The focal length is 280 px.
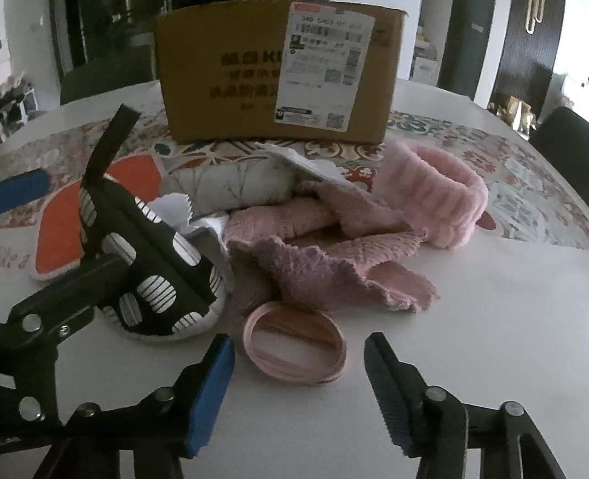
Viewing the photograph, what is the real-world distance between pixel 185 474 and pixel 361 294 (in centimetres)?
11.6

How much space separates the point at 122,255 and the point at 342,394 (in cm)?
11.5

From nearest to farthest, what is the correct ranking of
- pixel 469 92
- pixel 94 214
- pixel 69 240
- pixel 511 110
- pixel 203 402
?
pixel 203 402 < pixel 94 214 < pixel 69 240 < pixel 511 110 < pixel 469 92

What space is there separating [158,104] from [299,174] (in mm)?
403

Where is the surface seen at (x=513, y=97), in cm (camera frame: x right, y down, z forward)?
(186.5, -127.9, 166.9)

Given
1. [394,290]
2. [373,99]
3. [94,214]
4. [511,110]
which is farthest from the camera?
[511,110]

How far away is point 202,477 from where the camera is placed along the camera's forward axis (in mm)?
84

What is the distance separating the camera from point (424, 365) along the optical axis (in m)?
0.125

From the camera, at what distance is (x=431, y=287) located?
0.519 ft

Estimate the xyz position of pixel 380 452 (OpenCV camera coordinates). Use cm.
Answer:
(3.8, 9.3, 9.5)

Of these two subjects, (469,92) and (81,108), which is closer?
(81,108)

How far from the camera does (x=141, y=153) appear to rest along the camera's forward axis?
278 millimetres

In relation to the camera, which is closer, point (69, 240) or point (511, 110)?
point (69, 240)

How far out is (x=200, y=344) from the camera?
132mm

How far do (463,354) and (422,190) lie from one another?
0.103 m

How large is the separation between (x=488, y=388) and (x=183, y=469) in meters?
0.159

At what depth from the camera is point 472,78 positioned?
2.195 meters

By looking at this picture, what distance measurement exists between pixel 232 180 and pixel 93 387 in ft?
0.481

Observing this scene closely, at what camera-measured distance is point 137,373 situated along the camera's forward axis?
0.117 m

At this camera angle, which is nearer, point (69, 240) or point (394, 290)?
point (394, 290)

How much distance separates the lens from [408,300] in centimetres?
13.4

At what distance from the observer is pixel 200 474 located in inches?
3.36

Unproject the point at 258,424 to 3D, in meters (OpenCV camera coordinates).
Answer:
(-0.016, 0.081, 0.105)
